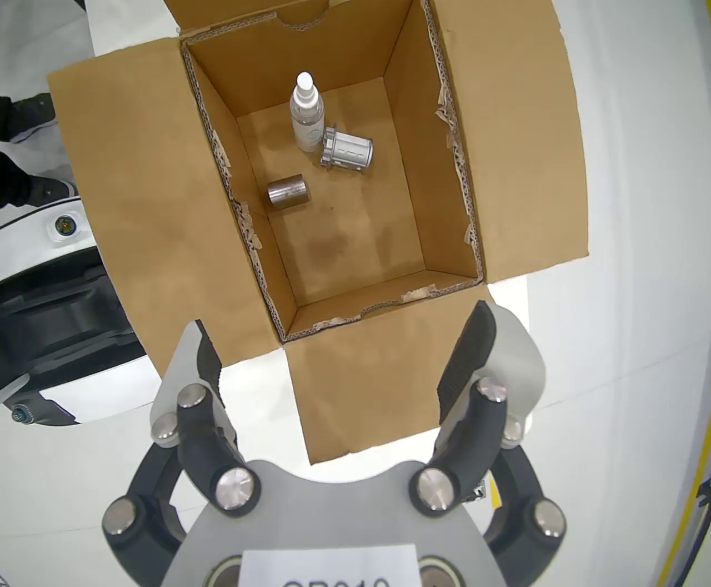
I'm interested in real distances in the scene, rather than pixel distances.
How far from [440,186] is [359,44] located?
0.614 feet

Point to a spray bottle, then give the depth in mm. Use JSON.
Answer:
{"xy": [306, 119], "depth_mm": 288}

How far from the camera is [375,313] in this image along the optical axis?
286mm

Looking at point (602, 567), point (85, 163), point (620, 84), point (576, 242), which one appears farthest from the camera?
point (602, 567)

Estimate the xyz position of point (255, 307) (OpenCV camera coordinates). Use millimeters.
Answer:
(-91, 15, 263)

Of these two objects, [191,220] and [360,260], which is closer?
[191,220]

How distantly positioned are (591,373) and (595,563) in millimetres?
1518

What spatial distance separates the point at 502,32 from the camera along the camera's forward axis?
9.08 inches

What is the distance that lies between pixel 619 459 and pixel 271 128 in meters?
2.256

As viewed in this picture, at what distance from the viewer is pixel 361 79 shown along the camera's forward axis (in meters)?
0.360

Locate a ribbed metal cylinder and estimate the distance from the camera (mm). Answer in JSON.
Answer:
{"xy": [347, 151], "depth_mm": 349}

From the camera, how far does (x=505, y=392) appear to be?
0.236ft

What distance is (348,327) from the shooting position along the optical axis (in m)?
0.278

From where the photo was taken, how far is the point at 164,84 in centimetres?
21.9

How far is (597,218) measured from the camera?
108.9cm

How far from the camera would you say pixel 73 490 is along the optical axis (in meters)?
1.155

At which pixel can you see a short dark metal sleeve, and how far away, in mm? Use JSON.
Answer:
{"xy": [288, 193], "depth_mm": 363}

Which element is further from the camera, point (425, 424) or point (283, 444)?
point (283, 444)

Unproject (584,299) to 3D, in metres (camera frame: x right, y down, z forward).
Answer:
(1.064, 0.028, 1.160)

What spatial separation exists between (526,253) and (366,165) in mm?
226
